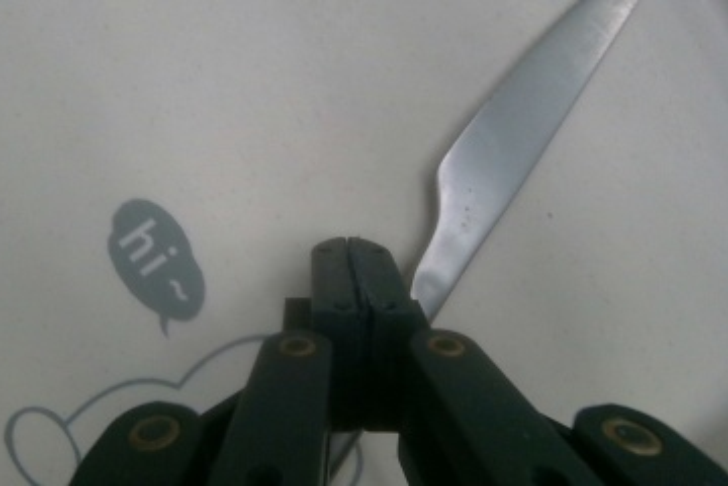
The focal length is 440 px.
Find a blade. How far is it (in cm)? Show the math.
Pixel: (502, 142)
Endpoints: (472, 119), (534, 161)
Size in the image = √((534 − 472)² + (161 − 119)²) = 75 px
Real size ≈ 2.1 cm
Depth = focal length × real size / size in the image = 440 × 2.1 / 75 = 12.3 cm
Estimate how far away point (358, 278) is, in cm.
8.2
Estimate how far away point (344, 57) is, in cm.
11.7
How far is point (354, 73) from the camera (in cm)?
11.7
